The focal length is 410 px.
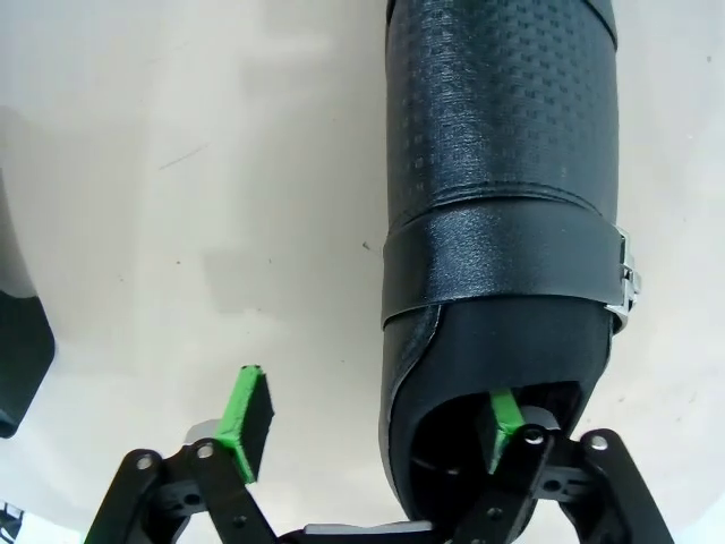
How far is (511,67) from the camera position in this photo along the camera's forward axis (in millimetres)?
91

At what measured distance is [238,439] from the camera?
0.327 feet

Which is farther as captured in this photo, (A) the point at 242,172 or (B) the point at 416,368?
(A) the point at 242,172

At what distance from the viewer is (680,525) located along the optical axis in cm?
34.7

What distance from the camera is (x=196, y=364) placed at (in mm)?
210

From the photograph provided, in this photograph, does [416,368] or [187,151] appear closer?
[416,368]

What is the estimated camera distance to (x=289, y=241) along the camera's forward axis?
0.575ft

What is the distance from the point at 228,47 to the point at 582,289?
148mm

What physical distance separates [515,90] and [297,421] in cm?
20.4

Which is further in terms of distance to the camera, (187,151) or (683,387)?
(683,387)

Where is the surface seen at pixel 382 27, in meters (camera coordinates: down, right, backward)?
(-0.096, 0.007, -0.133)

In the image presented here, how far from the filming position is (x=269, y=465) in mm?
251

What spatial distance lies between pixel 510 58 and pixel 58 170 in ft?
0.652

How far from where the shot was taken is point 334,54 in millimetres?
138

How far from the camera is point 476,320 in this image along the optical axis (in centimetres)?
8.7

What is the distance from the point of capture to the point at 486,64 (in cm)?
9.2

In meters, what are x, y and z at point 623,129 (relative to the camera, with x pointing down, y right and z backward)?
(-0.068, 0.114, -0.147)

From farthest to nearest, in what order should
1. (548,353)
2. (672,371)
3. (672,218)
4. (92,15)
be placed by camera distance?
(672,371) → (672,218) → (92,15) → (548,353)

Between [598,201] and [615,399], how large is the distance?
0.191 meters

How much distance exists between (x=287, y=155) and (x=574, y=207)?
11.2 cm

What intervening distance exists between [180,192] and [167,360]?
10.0 centimetres

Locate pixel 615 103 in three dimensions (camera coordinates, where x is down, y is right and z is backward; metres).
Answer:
(-0.058, 0.081, -0.106)

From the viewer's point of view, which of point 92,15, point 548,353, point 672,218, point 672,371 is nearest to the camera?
point 548,353
